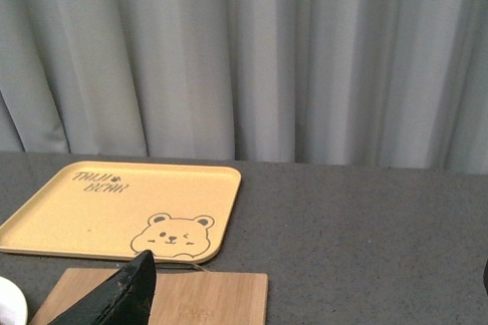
pre-approach gripper alignment for the plate at <0, 297> ... left: 30.1 cm, down: 25.4 cm
forward gap from fingertips along the gripper's pointing direction to the plate at <0, 297> ... 21.7 cm
